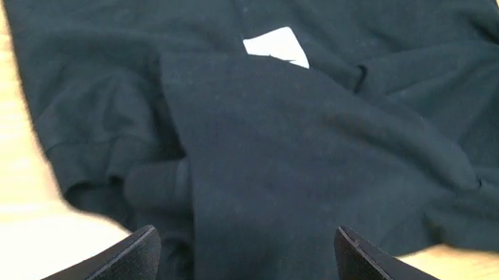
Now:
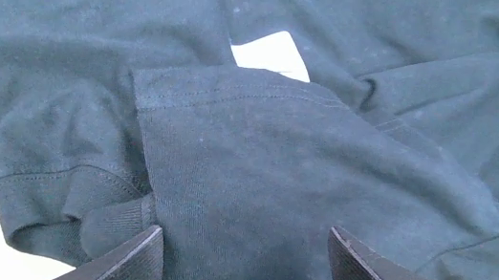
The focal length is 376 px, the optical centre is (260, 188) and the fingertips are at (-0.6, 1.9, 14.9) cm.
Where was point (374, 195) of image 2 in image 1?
[366, 157]
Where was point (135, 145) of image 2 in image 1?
[164, 119]
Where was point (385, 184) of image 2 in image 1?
[376, 149]
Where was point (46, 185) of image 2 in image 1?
[91, 153]
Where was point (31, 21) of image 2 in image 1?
[75, 19]
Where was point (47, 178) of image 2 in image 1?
[92, 147]
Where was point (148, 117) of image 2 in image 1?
[173, 92]
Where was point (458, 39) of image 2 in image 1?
[435, 30]
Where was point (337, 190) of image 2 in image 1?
[336, 154]
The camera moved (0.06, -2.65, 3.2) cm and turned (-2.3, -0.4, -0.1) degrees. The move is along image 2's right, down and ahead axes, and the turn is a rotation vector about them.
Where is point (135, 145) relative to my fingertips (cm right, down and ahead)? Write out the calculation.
Same point in image 1: (164, 119)
Lens distortion: small
Corrected for the turn = (164, 119) rotated by (2.3, 0.4, 0.1) degrees = (166, 103)
Shift in y = 103 - 145 = -42 px
Pixels from centre = 103 - 188 = -85 px
Depth = (focal length · move down - pixels from centre · move ahead) / shift = (376 · (-2.65) - (-85) · 3.2) / (-42) = (-996.4 - (-272)) / (-42) = -724.4 / (-42) = 17.2 cm
Right of the camera = (x - centre x) · depth / focal length = (135 - 260) · 17.2 / 376 = -5.7 cm
Down from the camera = (y - centre y) · depth / focal length = (145 - 188) · 17.2 / 376 = -2.0 cm
Offset = (right, down, depth) - fingertips = (-5.7, -2.0, 17.2) - (-0.6, 1.9, 14.9) = (-5.1, -3.9, 2.3) cm
If I closed now, would that point be between the fingertips? no
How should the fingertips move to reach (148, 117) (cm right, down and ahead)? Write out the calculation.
Same point in image 1: (173, 92)
Lens distortion: small
Corrected for the turn = (173, 92) rotated by (2.3, 0.4, 0.1) degrees = (175, 76)
Shift in y = 76 - 117 = -41 px
Pixels from centre = 76 - 188 = -112 px
Depth = (focal length · move down - pixels from centre · move ahead) / shift = (376 · (-2.65) - (-112) · 3.2) / (-41) = (-996.4 - (-358.4)) / (-41) = -638 / (-41) = 15.6 cm
Right of the camera = (x - centre x) · depth / focal length = (148 - 260) · 15.6 / 376 = -4.6 cm
Down from the camera = (y - centre y) · depth / focal length = (117 - 188) · 15.6 / 376 = -2.9 cm
Offset = (right, down, depth) - fingertips = (-4.6, -2.9, 15.6) - (-0.6, 1.9, 14.9) = (-4.0, -4.8, 0.7) cm
If I closed now, would that point be between the fingertips? no
